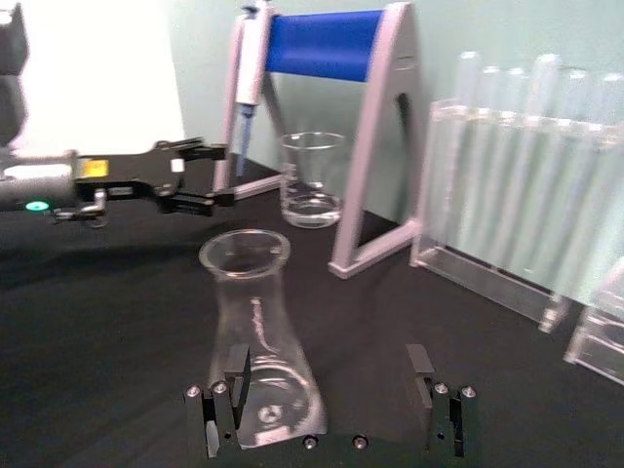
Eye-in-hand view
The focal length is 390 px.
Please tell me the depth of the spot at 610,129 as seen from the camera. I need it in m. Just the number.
0.289
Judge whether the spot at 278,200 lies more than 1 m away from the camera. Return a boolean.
false
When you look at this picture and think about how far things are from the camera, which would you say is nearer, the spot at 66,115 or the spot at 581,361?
spot at 581,361
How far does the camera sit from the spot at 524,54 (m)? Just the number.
0.361
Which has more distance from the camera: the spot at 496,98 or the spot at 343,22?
spot at 343,22
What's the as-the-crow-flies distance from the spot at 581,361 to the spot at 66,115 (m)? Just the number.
1.052
